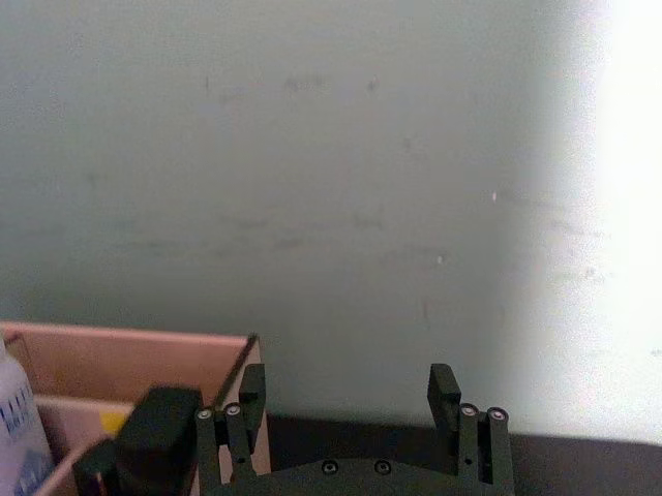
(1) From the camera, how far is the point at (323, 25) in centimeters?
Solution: 27.4 centimetres
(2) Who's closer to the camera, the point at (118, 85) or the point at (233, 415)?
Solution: The point at (233, 415)
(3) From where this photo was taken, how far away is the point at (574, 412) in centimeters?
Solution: 35.5 centimetres
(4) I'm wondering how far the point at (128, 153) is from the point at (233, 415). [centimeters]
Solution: 26.1 centimetres
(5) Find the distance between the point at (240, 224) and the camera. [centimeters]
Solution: 33.1 centimetres
